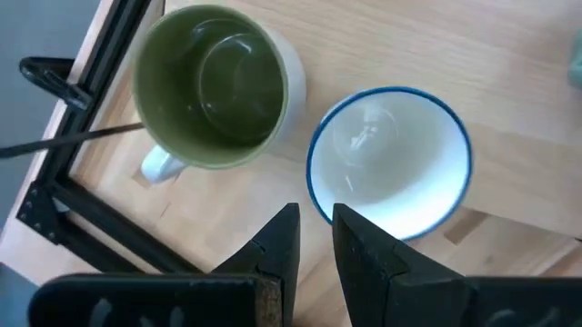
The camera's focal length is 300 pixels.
Distance from the jaw tips to the olive-lined white mug at pixel <209, 86> along the approach axis?

That'd be 16.6 centimeters.

Side of the olive-lined white mug at pixel <209, 86> with respect to the end effector: left or right?

Left, judging by the image.

Seen from my wrist camera, is the olive-lined white mug at pixel <209, 86> above or below my line, and how far?

Moving 3.3 centimeters up aligns it.

